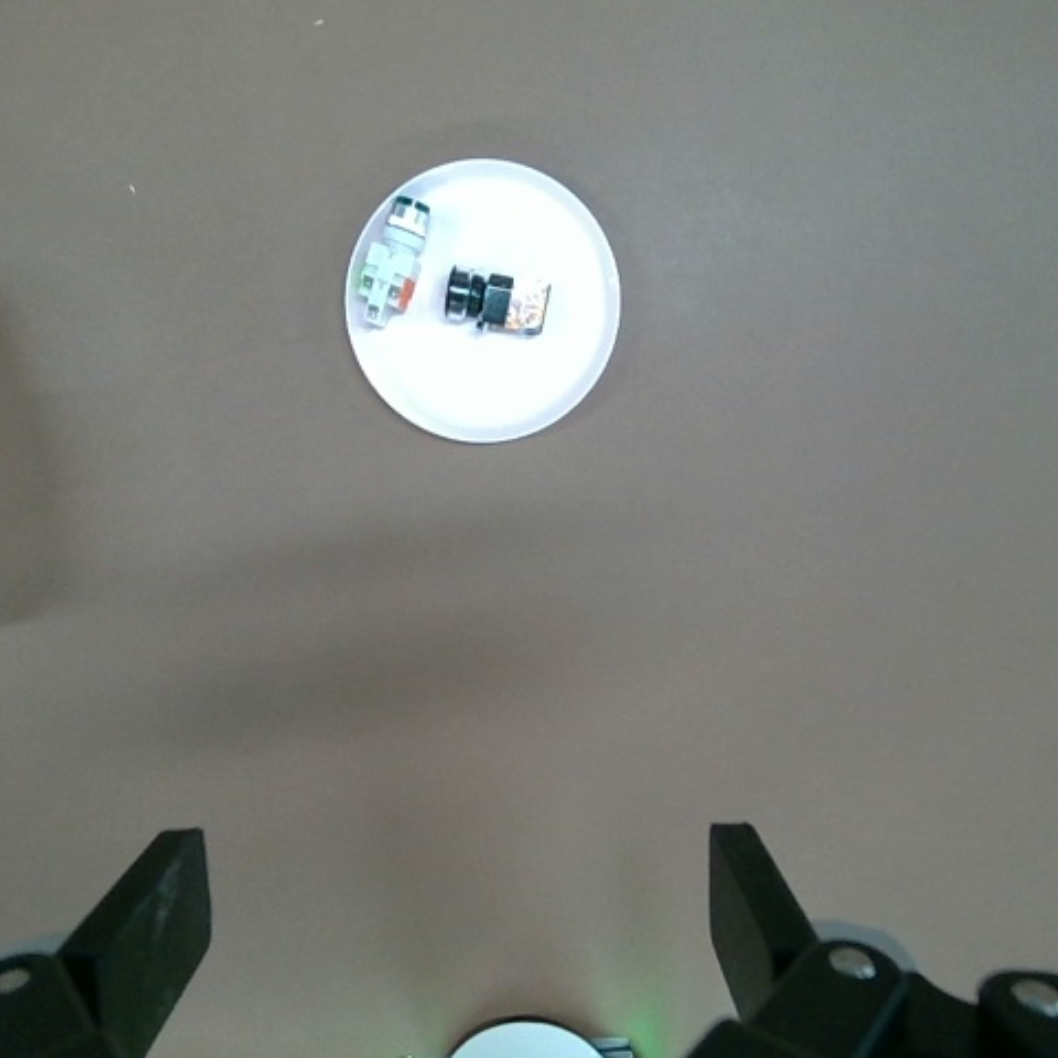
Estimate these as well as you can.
Locate the orange switch in 3D relative to the camera. Output x, y, z in metres, where the axes are x right, y up, z forward. [-0.013, 0.155, 0.572]
What is the 3D position of the small green-and-white component relative to the camera, given as x, y, z in metres with axes x right, y up, z forward? [-0.080, 0.173, 0.551]
